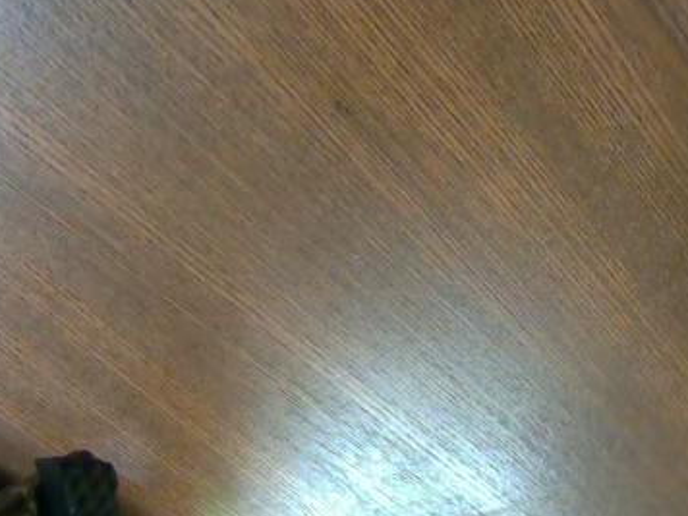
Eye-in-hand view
Operator: Work out how far the spot at pixel (x=412, y=26) is from the camera's viewpoint.
Robot: I'd say 21 centimetres.
Operator: Can you tell how far the spot at pixel (x=348, y=472) is from the camera?
Robot: Looks like 29 centimetres.
Operator: Is the spot at pixel (x=553, y=437) in excess of 10 centimetres from the lens? Reply YES or NO.
Robot: YES
Operator: Let me know the depth of the spot at pixel (x=174, y=460).
Robot: The spot at pixel (x=174, y=460) sits about 29 centimetres away.
